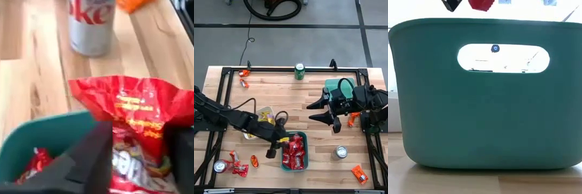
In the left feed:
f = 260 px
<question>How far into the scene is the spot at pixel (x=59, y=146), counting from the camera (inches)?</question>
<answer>Looks like 11.2 in.</answer>
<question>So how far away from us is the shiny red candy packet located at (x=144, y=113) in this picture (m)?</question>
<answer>Around 0.096 m.</answer>
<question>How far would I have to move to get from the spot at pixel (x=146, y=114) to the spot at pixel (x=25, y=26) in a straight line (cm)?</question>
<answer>About 39.4 cm.</answer>
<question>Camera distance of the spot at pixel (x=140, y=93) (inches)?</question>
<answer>Around 4.0 in.</answer>
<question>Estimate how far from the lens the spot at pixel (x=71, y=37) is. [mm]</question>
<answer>Looks like 394 mm.</answer>
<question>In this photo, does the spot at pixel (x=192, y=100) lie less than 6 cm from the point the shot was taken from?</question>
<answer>No.</answer>
